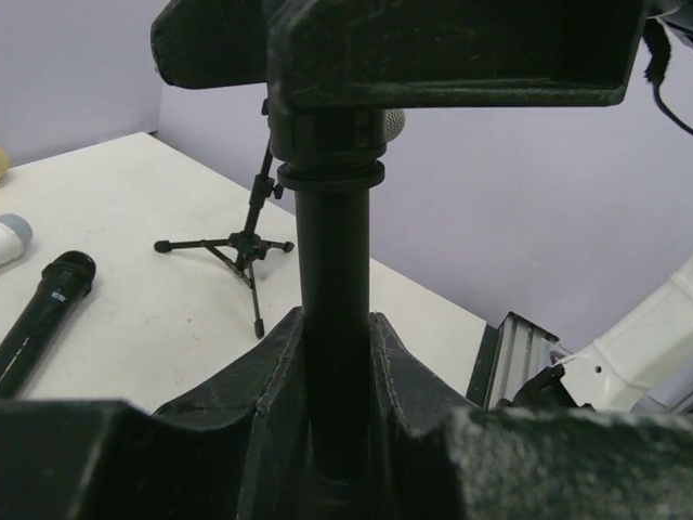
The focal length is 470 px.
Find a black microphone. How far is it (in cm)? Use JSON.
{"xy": [64, 286], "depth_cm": 48.1}
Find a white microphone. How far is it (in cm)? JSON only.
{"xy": [0, 238], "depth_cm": 50.0}
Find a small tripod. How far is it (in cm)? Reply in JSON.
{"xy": [252, 248], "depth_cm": 60.5}
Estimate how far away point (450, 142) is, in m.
0.713
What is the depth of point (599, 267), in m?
0.710
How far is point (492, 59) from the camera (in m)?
0.090
